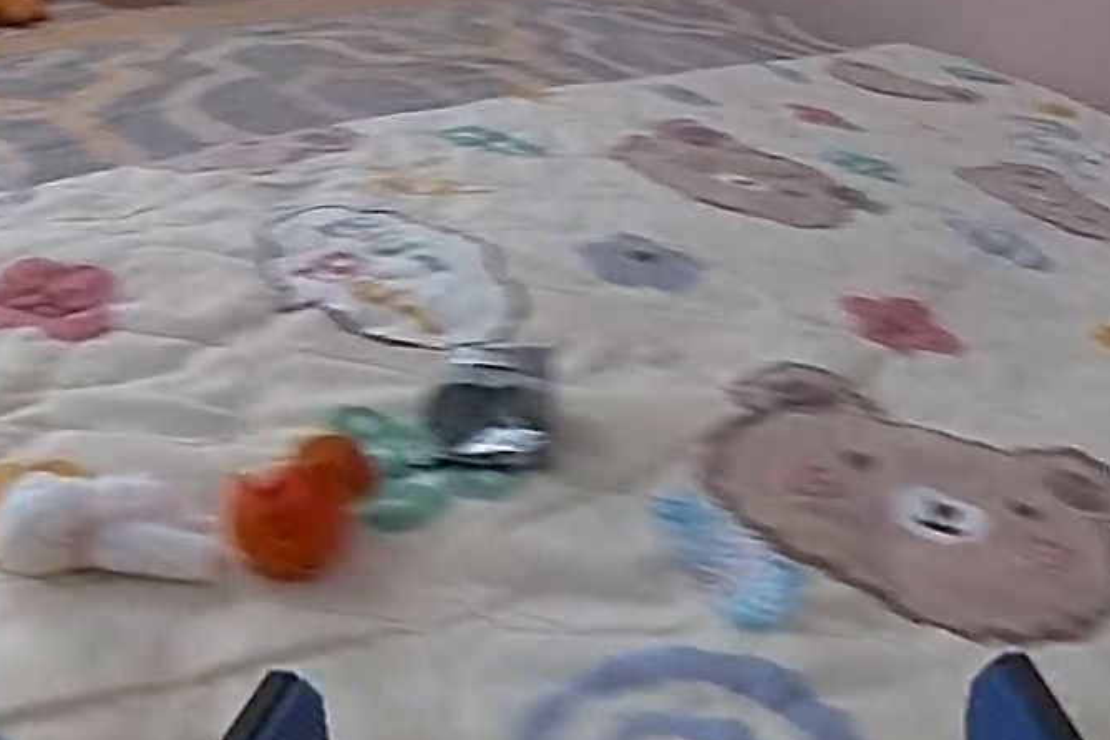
Q: If the image were mirrored left to right before planning, on which side, right or left, would the white wad near (98, 526) appear? Format: JSON
A: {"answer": "right"}
Q: To get the pale blue wrapper near (737, 559) sliding toward the white wad near (98, 526), which side of it do I hit, left or right, camera view? Format: JSON
A: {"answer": "right"}
Q: Which of the crumpled silver wrapper near (491, 410) or the orange scrap near (297, 513) would a right-to-left scan of the image pass over second? Format: JSON
A: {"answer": "the orange scrap"}
Q: Sliding the camera sideways to get the pale blue wrapper near (737, 559) out of the shot quickest, which way should it move, left or right? Format: JSON
A: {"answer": "left"}
Q: Which side of the crumpled silver wrapper near (491, 410), right or left from the camera's view, can a gripper come in from sideways with no risk of bumping the orange scrap near (297, 513)? Format: JSON
A: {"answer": "right"}
